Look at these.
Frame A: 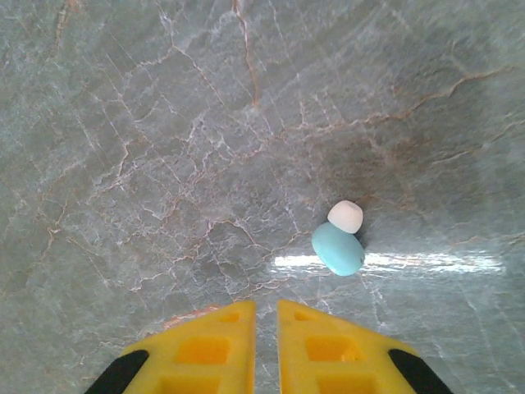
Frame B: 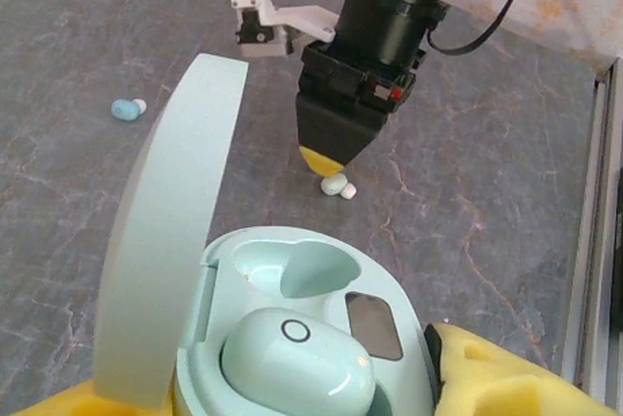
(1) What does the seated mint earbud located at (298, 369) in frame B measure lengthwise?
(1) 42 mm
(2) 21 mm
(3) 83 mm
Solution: 2
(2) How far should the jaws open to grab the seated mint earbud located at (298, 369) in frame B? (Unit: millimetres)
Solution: 14 mm
